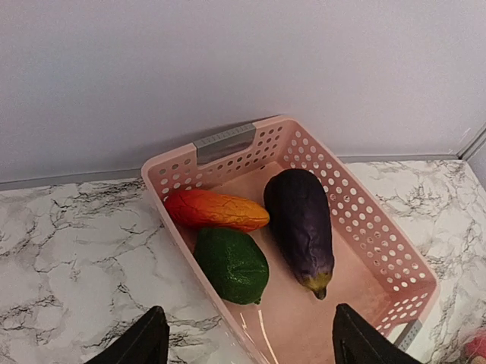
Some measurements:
Compared with 0.039 m, is the purple eggplant wider?
Yes.
If the robot picked up the pink basket at [383, 250], which horizontal direction would it need to carry it to reach the orange fruit at [215, 210]?
Left.
In terms of the image's left and right, which way does the dark green fruit at [231, 264] go to reach the pink basket at [383, 250]?
Right.
Compared with the orange fruit at [215, 210], is the purple eggplant on the right or the left in the picture?
Right.
